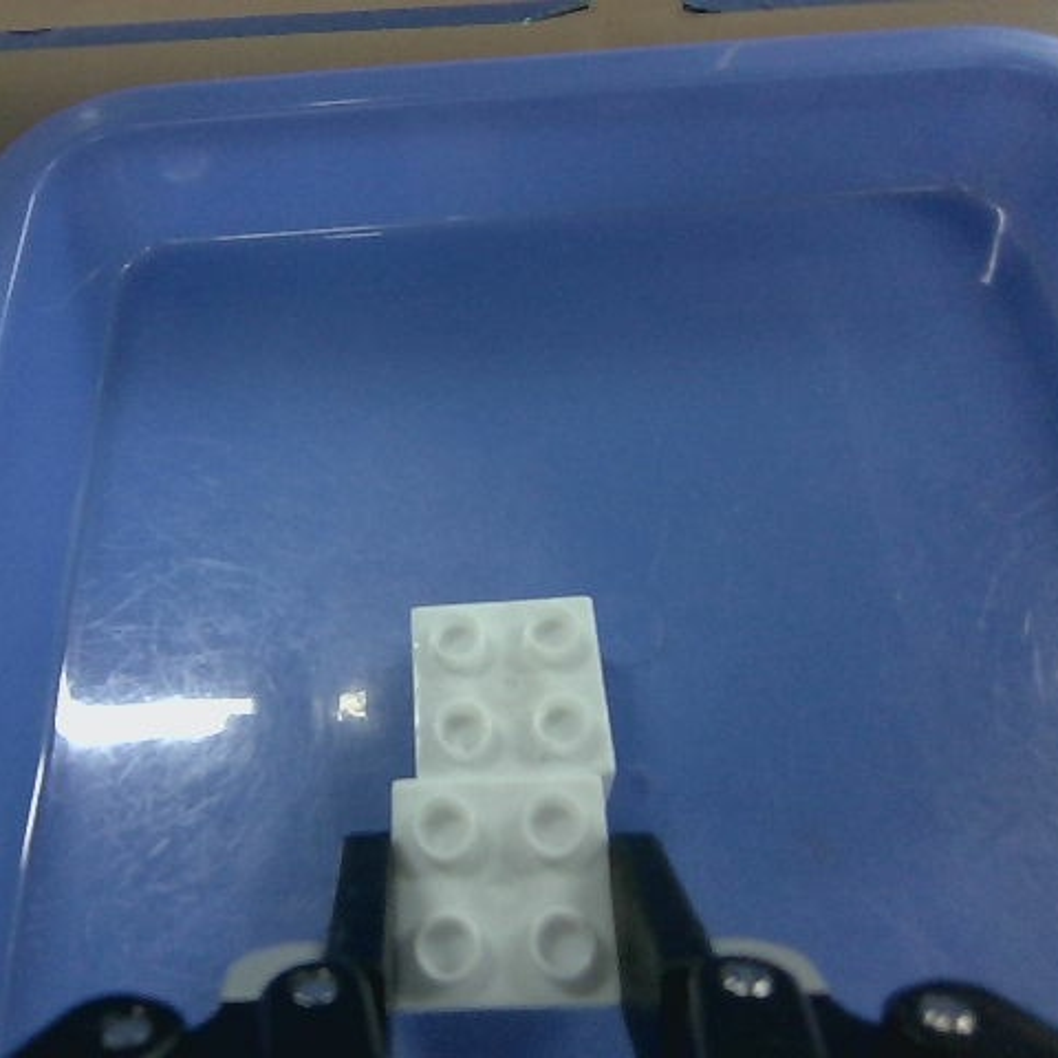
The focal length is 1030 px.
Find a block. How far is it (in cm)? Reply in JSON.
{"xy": [501, 891], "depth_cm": 14.7}
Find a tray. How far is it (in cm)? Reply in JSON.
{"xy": [726, 342], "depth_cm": 23.3}
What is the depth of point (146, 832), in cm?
18.3
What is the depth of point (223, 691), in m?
0.196
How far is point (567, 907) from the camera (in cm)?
14.6
